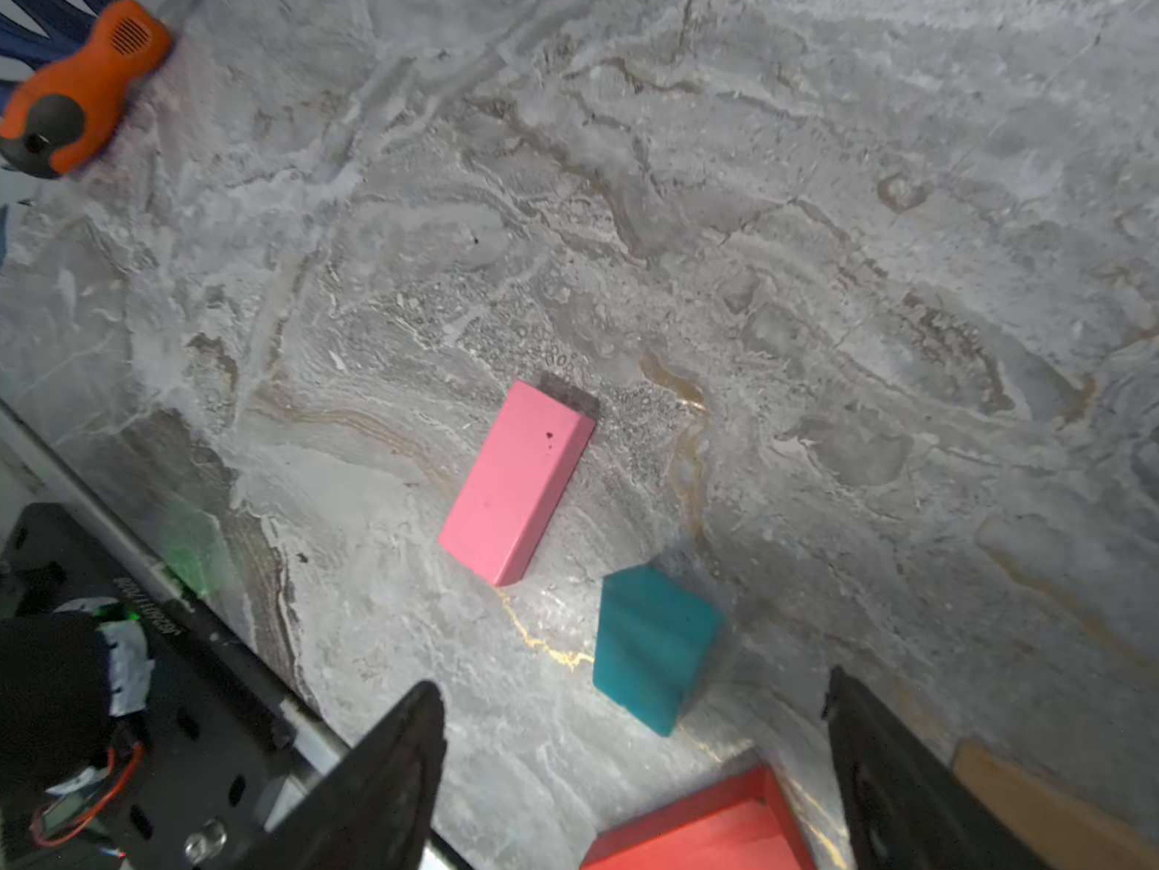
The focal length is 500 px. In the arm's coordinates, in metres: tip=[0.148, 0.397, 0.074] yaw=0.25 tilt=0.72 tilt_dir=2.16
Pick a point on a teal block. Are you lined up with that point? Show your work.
Teal block: at (660, 626)
Where the gripper would land if lowered straight down: (692, 655)
Error right in the image ≈ -0.010 m
Error up in the image ≈ 0.007 m
Image right, in the arm's axes = (cos(yaw), sin(yaw)) = (cos(0.25), sin(0.25)) = (0.969, 0.247)
Image up, in the arm's axes = (-sin(yaw), cos(yaw)) = (-0.247, 0.969)
Move = error right × image right + error up × image up = -0.010 × (0.969, 0.247) + 0.007 × (-0.247, 0.969) = (-0.011, 0.004) m
Target = tip + move = (0.148, 0.397) + (-0.011, 0.004) = (0.137, 0.401) m
Distance to move = √((-0.011)² + 0.004²) = 0.012 m
Lined up (within 0.02 m)? 0.012 < 0.02, so yes
